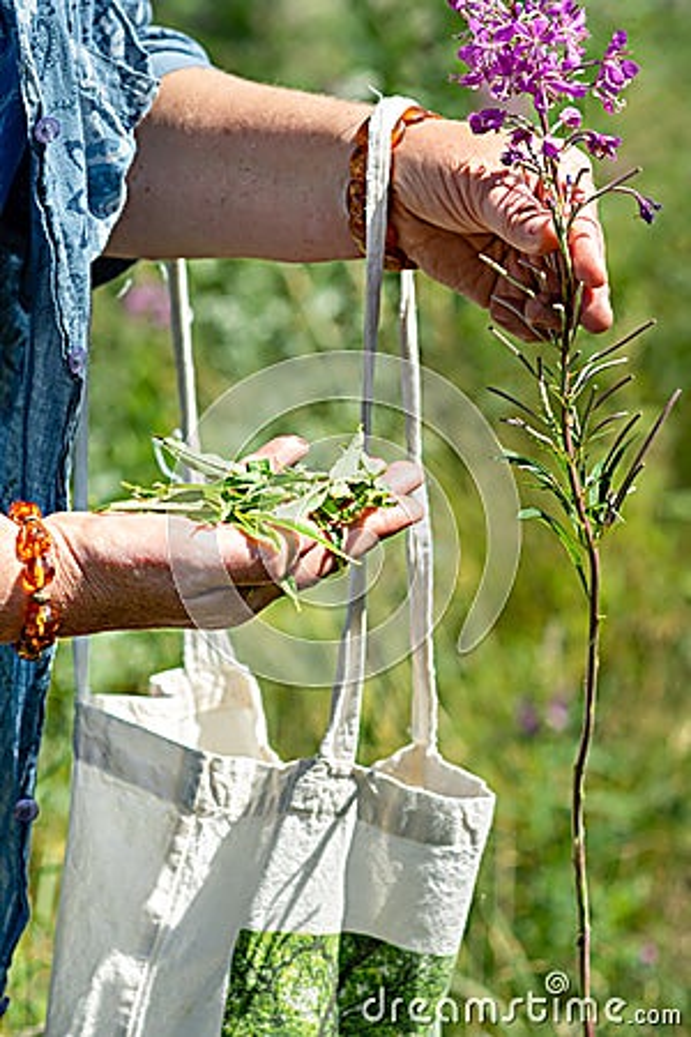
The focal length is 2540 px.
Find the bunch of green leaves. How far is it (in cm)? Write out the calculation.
Position in the image: (266, 494)
Edges: (125, 487), (392, 501)
Size in the image = √((392 − 125)² + (501 − 487)²) = 267 px
Real size ≈ 12.9 cm
Distance from the camera = focal length × real size / size in the image = 2540 × 12.9 / 267 = 122.7 cm
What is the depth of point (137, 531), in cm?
123.0
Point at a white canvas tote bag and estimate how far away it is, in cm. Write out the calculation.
Position in the image: (268, 846)
Edges: (185, 1033), (399, 100)
Size in the image = √((399 − 185)² + (1033 − 100)²) = 957 px
Real size ≈ 49.6 cm
Distance from the camera = focal length × real size / size in the image = 2540 × 49.6 / 957 = 131.6 cm
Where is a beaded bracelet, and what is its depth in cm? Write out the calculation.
Position in the image: (360, 187)
Edges: (385, 268), (406, 109)
Size in the image = √((406 − 385)² + (268 − 109)²) = 160 px
Real size ≈ 8.8 cm
Distance from the camera = focal length × real size / size in the image = 2540 × 8.8 / 160 = 139.7 cm
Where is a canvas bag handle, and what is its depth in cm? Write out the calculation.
Position in the image: (413, 434)
Edges: (353, 761), (390, 97)
Size in the image = √((390 − 353)² + (761 − 97)²) = 665 px
Real size ≈ 34.6 cm
Distance from the camera = focal length × real size / size in the image = 2540 × 34.6 / 665 = 132.2 cm
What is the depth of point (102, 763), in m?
1.356
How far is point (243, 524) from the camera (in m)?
1.205
